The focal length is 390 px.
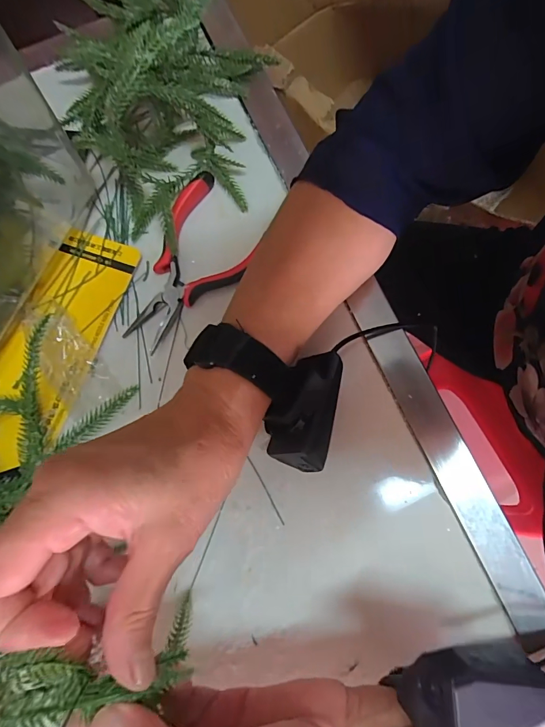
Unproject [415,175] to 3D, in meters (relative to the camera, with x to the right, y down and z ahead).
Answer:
(0.094, -0.121, 0.248)

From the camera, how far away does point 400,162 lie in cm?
24.3

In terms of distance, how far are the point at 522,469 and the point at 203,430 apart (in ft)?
1.82

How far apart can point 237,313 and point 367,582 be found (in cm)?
18.8

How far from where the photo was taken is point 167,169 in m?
0.34

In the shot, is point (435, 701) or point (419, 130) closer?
point (435, 701)

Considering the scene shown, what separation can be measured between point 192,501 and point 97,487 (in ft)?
0.12

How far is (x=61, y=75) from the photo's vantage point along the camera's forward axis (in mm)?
361

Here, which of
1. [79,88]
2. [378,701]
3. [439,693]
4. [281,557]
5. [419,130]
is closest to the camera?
[439,693]

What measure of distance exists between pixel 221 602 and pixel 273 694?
0.07 metres

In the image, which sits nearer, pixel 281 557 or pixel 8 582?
pixel 8 582

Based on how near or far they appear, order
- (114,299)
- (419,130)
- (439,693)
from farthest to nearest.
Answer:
(114,299) → (419,130) → (439,693)

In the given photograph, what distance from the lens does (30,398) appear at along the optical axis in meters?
0.30

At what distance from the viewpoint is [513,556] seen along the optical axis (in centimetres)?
23.4

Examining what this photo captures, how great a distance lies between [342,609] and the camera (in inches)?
9.56

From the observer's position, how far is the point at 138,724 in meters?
0.16

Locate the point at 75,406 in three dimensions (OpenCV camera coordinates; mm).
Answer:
(-135, 31, 296)

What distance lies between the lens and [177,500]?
17.1 centimetres

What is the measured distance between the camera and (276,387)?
217mm

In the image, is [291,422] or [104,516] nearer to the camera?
[104,516]

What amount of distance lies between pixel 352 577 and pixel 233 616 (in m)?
0.08

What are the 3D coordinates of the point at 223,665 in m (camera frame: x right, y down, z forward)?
(-0.028, 0.188, 0.247)

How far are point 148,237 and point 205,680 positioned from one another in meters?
0.31
